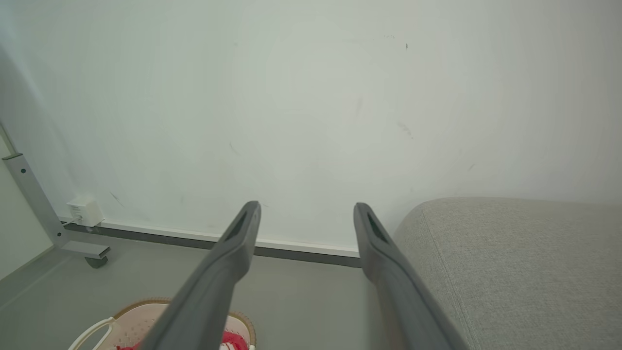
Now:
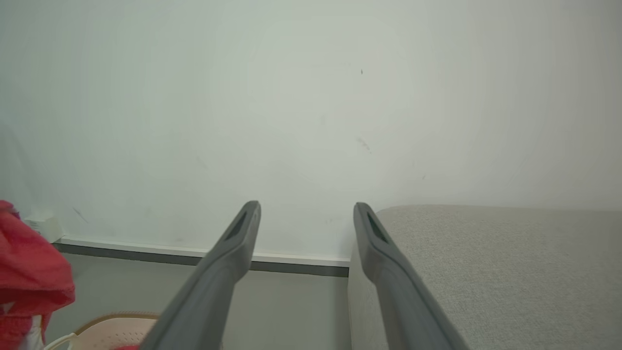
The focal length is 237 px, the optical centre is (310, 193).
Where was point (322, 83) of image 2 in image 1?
[362, 61]
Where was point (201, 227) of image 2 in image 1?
[232, 215]
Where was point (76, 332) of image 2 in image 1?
[114, 316]
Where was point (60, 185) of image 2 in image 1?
[98, 172]
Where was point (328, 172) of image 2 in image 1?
[364, 160]
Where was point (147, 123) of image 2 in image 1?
[179, 109]
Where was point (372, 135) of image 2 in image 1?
[416, 118]
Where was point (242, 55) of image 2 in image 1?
[275, 32]
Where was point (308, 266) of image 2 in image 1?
[339, 257]
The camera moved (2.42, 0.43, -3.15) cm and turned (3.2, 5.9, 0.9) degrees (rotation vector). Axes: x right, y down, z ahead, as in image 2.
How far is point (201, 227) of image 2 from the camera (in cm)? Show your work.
Same point in image 1: (232, 215)
Lens distortion: small
Without the rotation = (232, 215) rotated by (-3.2, -5.9, -0.9) degrees = (204, 231)
Disparity in y = 231 - 227 = 4 px, too small to triangulate
Estimated depth ≈ 73.1 cm
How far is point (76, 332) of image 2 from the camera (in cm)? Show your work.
Same point in image 1: (114, 316)
Lens distortion: too large to triangulate
Estimated depth ≈ 40.9 cm
